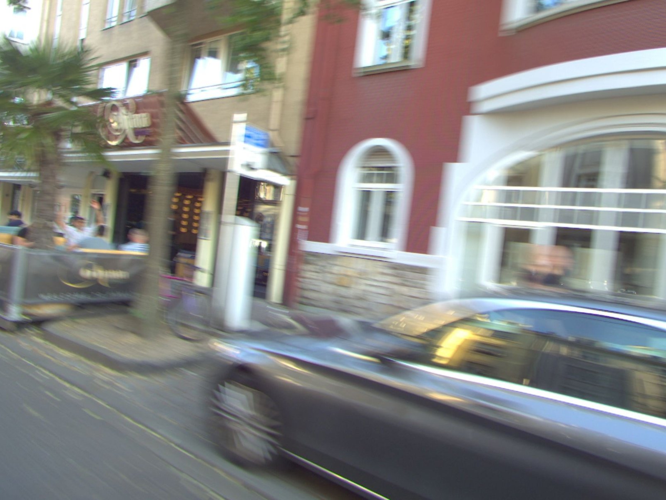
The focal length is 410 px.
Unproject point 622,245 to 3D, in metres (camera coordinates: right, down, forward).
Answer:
(8.44, -0.14, 11.46)

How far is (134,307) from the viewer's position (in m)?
6.24

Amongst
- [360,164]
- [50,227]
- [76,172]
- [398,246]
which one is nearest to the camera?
[50,227]

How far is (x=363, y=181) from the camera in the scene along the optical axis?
8.89 m

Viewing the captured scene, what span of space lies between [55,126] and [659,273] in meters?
9.40

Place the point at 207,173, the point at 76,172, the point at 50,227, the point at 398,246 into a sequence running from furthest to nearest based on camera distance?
1. the point at 76,172
2. the point at 207,173
3. the point at 398,246
4. the point at 50,227

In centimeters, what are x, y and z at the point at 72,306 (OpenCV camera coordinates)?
(-375, 79, 621)

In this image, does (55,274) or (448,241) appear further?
(448,241)

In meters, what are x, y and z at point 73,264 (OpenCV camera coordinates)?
(-3.60, 0.20, 5.97)

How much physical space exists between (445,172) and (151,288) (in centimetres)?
501

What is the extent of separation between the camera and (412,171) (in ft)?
24.8

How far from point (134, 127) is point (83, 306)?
541 cm

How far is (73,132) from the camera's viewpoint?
609 cm

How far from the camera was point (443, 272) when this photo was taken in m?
7.07

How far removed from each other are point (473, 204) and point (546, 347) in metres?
4.13

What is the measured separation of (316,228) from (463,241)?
3.11 metres

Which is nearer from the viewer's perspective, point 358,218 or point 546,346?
point 546,346

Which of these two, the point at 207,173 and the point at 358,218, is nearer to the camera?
the point at 358,218

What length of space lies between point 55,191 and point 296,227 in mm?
4295

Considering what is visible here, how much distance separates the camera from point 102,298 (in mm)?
6298

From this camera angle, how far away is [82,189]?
1486 centimetres

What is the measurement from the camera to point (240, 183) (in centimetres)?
1104

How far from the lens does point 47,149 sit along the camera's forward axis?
5651mm
